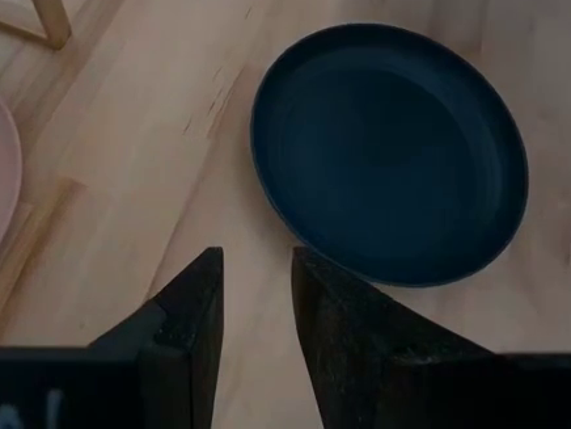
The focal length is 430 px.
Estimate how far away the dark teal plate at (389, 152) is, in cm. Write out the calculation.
True span ≈ 19.9 cm
Opposite edges: (259, 89), (520, 220)
Span in the image = √((520 − 259)² + (220 − 89)²) = 292 px
Depth = focal length × true span ÷ span in the image = 430 × 19.9 ÷ 292 = 29.3 cm
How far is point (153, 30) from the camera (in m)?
0.336
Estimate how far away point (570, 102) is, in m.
0.361
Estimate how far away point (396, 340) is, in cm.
6.1
